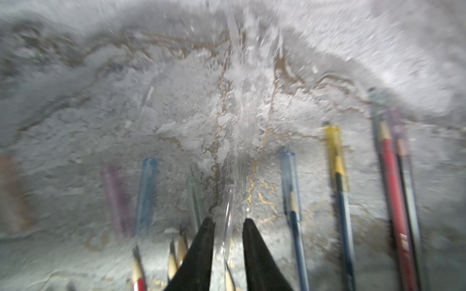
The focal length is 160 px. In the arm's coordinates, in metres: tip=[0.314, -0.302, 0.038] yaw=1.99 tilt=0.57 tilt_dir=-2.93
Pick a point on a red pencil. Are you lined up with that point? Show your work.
Red pencil: pixel (390, 166)
Spot straight below the gripper: (225, 216)
Gap right in the picture ~ 0.131 m
Gap up in the picture ~ 0.031 m
Picture right, in the arm's axes = (cos(yaw), sin(yaw)) = (cos(1.99), sin(1.99)) = (-0.407, 0.913)
Picture up, in the arm's axes = (-sin(yaw), cos(yaw)) = (-0.913, -0.407)
Move = gap right * picture right + gap up * picture up = 0.131 * (-0.407, 0.913) + 0.031 * (-0.913, -0.407) = (-0.082, 0.107) m
New position = tip + move = (0.314, -0.302) + (-0.082, 0.107) = (0.232, -0.195) m
Distance to move = sqrt((-0.082)**2 + 0.107**2) = 0.135 m
Lined up (within 0.02 m)? 0.135 >= 0.02, so no
